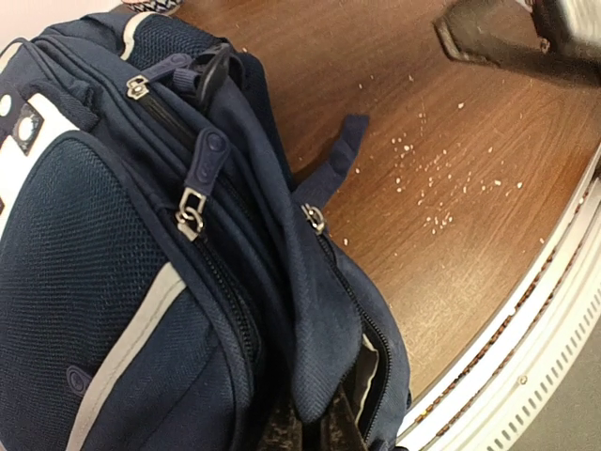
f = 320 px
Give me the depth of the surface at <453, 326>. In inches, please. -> The depth is 10.7 in.
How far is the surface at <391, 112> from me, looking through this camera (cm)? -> The camera is 32.3 cm from the surface at <391, 112>.
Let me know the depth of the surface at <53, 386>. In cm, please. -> 9.9 cm from the camera.
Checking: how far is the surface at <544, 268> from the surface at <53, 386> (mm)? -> That's roughly 423 mm.
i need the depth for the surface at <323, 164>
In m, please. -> That's 0.302 m.
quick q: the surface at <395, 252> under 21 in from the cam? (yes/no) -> Yes
